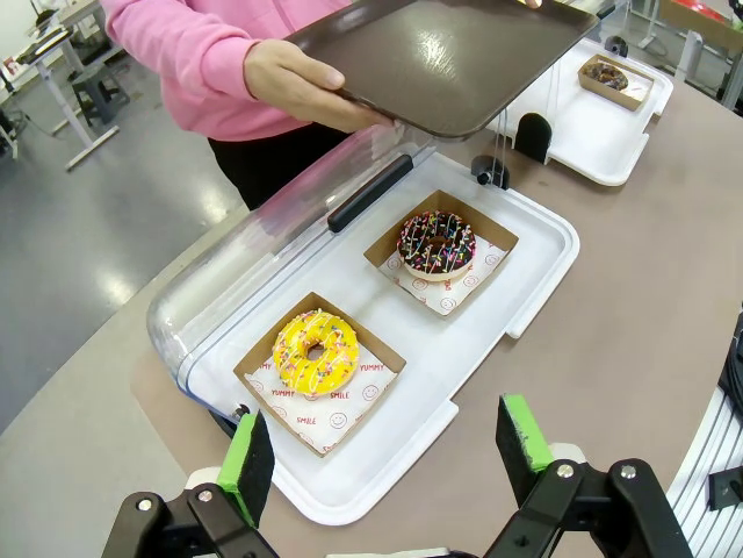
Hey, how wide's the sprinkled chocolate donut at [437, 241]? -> Best guess: 3.6 in.
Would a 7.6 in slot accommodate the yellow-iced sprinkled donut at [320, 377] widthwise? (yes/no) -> Yes
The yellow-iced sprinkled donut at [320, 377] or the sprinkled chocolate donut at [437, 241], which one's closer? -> The yellow-iced sprinkled donut, I think.
